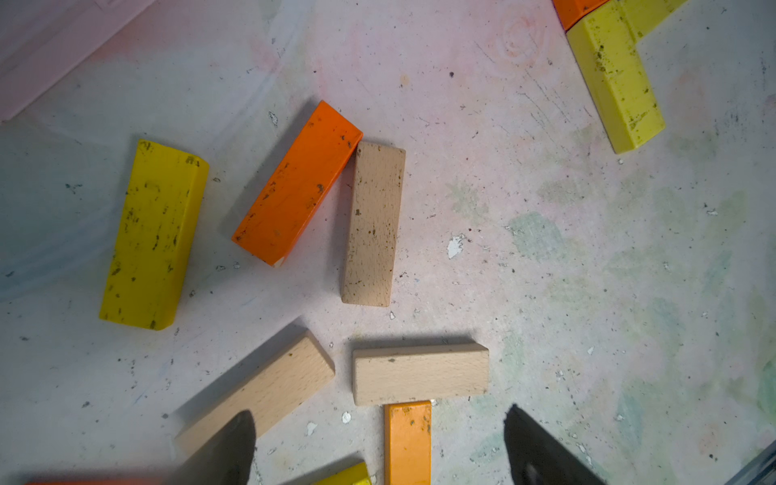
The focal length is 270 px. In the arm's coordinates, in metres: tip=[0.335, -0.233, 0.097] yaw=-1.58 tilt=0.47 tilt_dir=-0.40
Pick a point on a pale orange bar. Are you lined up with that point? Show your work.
Pale orange bar: at (407, 445)
Spot straight below the gripper: (355, 337)
Error right in the image ≈ 0.032 m
Error up in the image ≈ -0.065 m
Image right, in the arm's axes = (cos(yaw), sin(yaw)) = (cos(-1.58), sin(-1.58)) = (-0.009, -1.000)
Image up, in the arm's axes = (-sin(yaw), cos(yaw)) = (1.000, -0.009)
Move = error right × image right + error up × image up = 0.032 × (-0.009, -1.000) + (-0.065) × (1.000, -0.009) = (-0.065, -0.031) m
Target = tip + move = (0.335, -0.233) + (-0.065, -0.031) = (0.270, -0.264) m
Length of the move = √((-0.065)² + (-0.031)²) = 0.072 m
Lined up (within 0.02 m)? 0.072 ≥ 0.02, so no
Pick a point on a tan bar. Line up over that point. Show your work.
Tan bar: at (420, 374)
Spot straight below the gripper: (355, 337)
Error right in the image ≈ 0.039 m
Error up in the image ≈ -0.021 m
Image right, in the arm's axes = (cos(yaw), sin(yaw)) = (cos(-1.58), sin(-1.58)) = (-0.009, -1.000)
Image up, in the arm's axes = (-sin(yaw), cos(yaw)) = (1.000, -0.009)
Move = error right × image right + error up × image up = 0.039 × (-0.009, -1.000) + (-0.021) × (1.000, -0.009) = (-0.021, -0.039) m
Target = tip + move = (0.335, -0.233) + (-0.021, -0.039) = (0.314, -0.272) m
Length of the move = √((-0.021)² + (-0.039)²) = 0.044 m
Lined up already (within 0.02 m)? 0.044 ≥ 0.02, so no
